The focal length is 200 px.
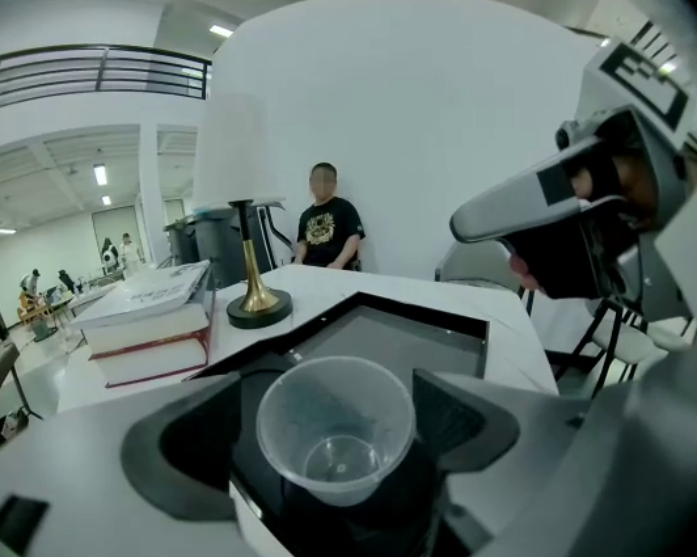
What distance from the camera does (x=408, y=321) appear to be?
311 mm

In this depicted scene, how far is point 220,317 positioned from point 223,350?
0.120m

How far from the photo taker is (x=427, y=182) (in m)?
1.116

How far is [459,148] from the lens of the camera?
96.4 centimetres

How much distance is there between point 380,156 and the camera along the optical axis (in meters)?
1.190

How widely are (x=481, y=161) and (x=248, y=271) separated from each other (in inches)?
51.35

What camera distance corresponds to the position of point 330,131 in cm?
128.0

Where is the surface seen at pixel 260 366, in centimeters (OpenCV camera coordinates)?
(-9.7, 9.9, 19.6)

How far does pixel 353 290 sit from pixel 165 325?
0.371 m

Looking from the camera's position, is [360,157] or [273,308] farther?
[360,157]

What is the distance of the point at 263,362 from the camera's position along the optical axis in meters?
0.202

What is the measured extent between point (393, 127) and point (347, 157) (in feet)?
1.246

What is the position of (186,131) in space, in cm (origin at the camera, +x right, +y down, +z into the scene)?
(-216.6, -203.4, 179.1)

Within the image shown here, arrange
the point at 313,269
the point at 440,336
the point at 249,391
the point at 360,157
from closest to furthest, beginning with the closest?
the point at 249,391
the point at 440,336
the point at 313,269
the point at 360,157

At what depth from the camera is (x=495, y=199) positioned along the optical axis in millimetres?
98

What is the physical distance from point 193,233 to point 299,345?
191.5 cm

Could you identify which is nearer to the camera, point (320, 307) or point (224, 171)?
point (224, 171)

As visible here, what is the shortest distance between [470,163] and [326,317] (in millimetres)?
1235

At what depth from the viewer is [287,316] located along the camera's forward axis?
356 millimetres

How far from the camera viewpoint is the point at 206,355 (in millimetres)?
215

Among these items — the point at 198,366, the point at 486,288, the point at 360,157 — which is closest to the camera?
the point at 198,366

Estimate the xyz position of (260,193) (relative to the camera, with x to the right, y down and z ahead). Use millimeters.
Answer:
(-124, -122, 249)

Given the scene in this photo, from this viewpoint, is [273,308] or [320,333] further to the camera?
[273,308]
